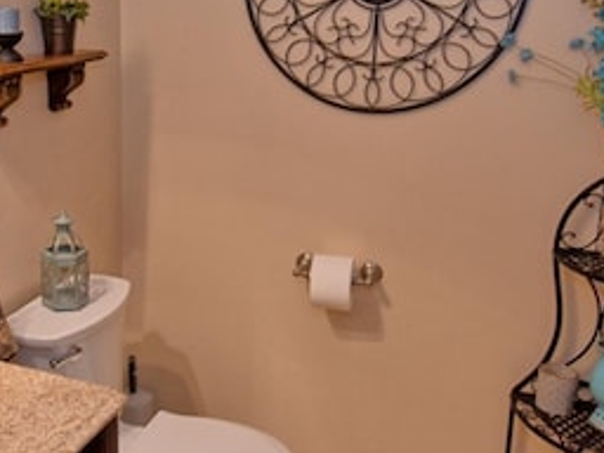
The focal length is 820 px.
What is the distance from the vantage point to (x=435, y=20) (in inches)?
86.2

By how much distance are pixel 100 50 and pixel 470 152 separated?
104 centimetres

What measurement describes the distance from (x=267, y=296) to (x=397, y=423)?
20.3 inches

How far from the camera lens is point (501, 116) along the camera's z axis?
223 cm

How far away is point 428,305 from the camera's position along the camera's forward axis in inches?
94.8

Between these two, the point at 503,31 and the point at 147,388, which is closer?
the point at 503,31

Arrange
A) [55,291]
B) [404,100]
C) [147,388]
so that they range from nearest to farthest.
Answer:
[55,291], [404,100], [147,388]

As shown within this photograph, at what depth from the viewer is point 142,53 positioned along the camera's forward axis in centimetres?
241

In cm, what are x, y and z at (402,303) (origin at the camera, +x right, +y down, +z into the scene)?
(26, 21, 243)

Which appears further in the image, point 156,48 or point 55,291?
point 156,48

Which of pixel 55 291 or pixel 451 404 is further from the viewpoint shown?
pixel 451 404

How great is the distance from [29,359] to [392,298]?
1079 millimetres

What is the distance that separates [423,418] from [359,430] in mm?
192

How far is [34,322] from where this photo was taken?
181 centimetres

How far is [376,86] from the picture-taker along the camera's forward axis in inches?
89.3

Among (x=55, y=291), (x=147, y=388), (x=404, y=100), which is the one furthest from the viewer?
(x=147, y=388)

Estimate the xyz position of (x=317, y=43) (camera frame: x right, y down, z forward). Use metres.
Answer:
(0.04, -0.50, 2.27)

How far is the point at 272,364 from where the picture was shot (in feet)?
8.47

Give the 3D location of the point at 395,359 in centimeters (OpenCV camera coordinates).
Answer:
(25, 38, 248)

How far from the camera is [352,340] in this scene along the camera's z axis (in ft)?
8.19

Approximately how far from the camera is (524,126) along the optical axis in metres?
2.22

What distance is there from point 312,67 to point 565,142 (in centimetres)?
66

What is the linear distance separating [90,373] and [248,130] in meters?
0.88
